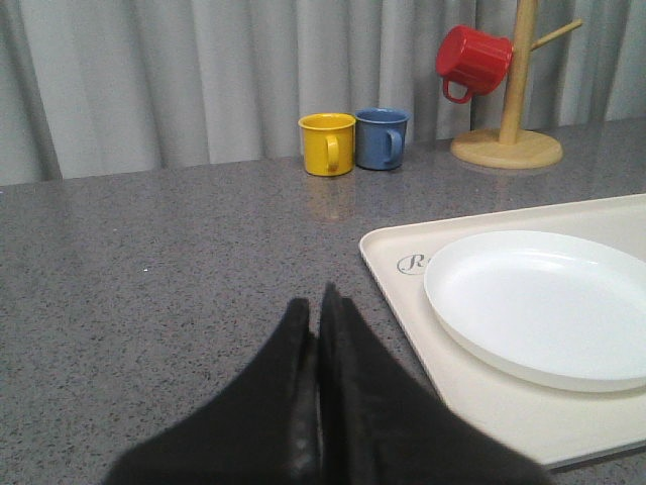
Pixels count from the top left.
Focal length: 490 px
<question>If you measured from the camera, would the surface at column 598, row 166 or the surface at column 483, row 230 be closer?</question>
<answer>surface at column 483, row 230</answer>
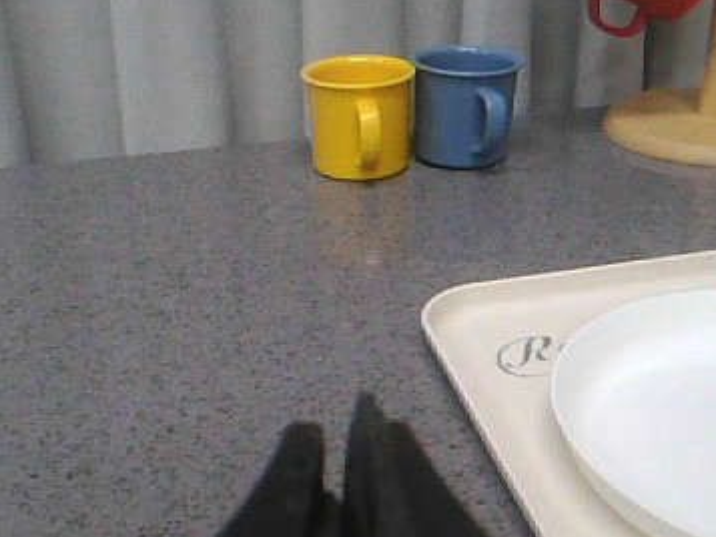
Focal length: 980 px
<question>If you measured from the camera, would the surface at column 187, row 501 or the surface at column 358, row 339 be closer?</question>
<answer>surface at column 187, row 501</answer>
